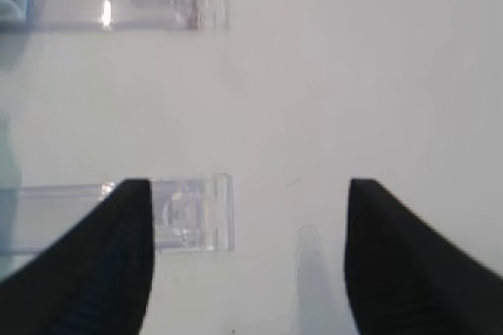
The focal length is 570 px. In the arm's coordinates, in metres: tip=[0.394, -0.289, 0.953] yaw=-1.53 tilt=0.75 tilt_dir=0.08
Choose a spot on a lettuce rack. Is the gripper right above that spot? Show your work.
Lettuce rack: pixel (176, 216)
Where the gripper would land: (260, 274)
Gap right in the picture ≈ -0.043 m
Gap up in the picture ≈ 0.029 m
Picture right, in the arm's axes = (cos(yaw), sin(yaw)) = (cos(-1.53), sin(-1.53)) = (0.041, -0.999)
Picture up, in the arm's axes = (-sin(yaw), cos(yaw)) = (0.999, 0.041)
Move = gap right × picture right + gap up × picture up = -0.043 × (0.041, -0.999) + 0.029 × (0.999, 0.041) = (0.027, 0.044) m
Target = tip + move = (0.394, -0.289) + (0.027, 0.044) = (0.421, -0.245) m
Length of the move = √(0.027² + 0.044²) = 0.052 m
Lined up (within 0.02 m)? 0.052 ≥ 0.02, so no
